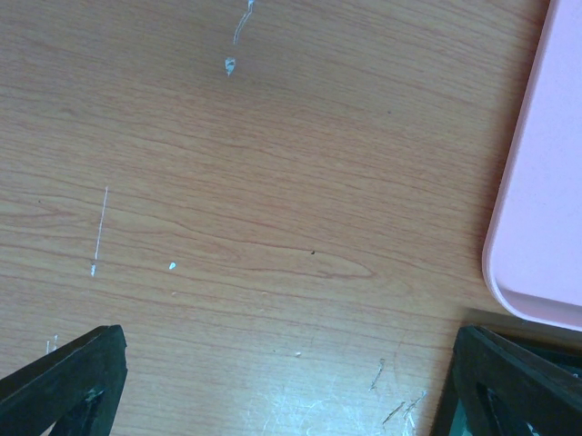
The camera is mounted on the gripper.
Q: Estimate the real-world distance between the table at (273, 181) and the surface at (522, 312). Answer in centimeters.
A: I'd say 15.2 cm.
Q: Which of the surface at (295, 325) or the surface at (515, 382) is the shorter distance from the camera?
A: Looks like the surface at (515, 382).
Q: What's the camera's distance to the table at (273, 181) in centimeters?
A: Depth: 18.6 cm.
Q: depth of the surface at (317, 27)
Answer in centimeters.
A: It's about 18.1 cm away.
